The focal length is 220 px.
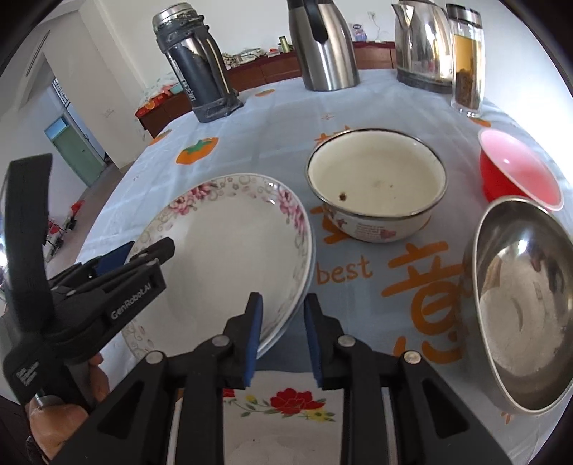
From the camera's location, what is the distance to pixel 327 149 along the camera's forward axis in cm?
16.8

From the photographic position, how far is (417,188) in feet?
0.51

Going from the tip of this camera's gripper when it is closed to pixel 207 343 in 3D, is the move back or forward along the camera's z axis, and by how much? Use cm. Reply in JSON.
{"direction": "back", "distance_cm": 5.4}

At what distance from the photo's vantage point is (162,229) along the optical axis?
200 mm

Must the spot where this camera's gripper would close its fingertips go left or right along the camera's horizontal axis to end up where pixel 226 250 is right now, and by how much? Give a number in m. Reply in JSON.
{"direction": "left", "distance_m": 0.047}

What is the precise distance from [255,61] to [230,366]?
7.517 feet

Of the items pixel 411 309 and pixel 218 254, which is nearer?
pixel 411 309

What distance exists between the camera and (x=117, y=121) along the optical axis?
2.29 metres

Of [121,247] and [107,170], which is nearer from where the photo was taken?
[121,247]

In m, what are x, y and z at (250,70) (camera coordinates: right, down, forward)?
(-0.281, -1.647, 1.578)

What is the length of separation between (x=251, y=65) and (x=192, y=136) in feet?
5.95

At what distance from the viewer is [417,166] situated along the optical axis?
0.485 feet

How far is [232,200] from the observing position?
0.20 m

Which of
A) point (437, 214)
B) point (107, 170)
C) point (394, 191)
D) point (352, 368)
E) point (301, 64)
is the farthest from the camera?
point (107, 170)

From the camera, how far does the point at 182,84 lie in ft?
1.21

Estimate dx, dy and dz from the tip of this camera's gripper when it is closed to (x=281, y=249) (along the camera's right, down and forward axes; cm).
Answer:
(0.0, -3.3, 2.8)

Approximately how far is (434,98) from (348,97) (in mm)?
181

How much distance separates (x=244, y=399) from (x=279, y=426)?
0.096 feet

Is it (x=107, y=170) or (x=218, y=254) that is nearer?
(x=218, y=254)

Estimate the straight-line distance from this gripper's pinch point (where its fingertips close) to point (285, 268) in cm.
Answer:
2.8

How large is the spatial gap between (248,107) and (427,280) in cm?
48.7

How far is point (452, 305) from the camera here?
4.34 inches

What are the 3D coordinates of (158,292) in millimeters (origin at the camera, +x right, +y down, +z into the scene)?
(-73, 29, 116)

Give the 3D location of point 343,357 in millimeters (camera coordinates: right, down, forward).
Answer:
(23, 42, 71)

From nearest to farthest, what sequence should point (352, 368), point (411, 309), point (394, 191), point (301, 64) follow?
point (352, 368)
point (411, 309)
point (394, 191)
point (301, 64)

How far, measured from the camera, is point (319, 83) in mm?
369

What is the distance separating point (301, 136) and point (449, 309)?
0.875 feet
